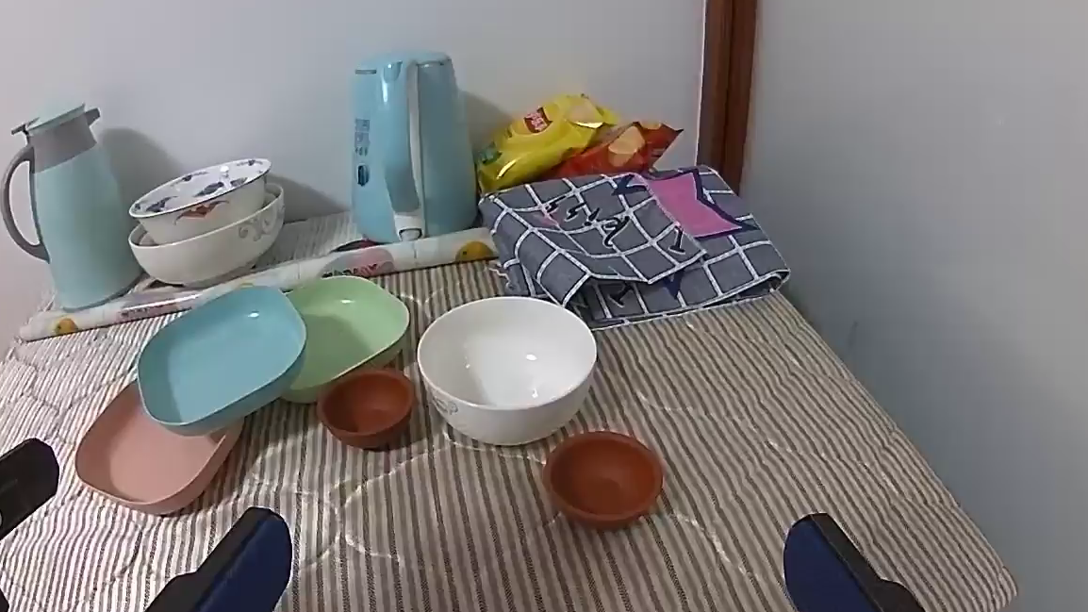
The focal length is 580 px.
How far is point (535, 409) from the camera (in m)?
0.353
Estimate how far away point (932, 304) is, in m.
0.473
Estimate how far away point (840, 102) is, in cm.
54.2
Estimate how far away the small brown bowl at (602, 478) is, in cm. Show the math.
Physical size ~ 7.1 cm
Edges: (549, 457), (655, 500)
Size in the image = sqrt((655 - 549)**2 + (500 - 457)**2) = 114 px
Depth = focal length * physical size / size in the image = 580 * 7.1 / 114 = 36.1 cm
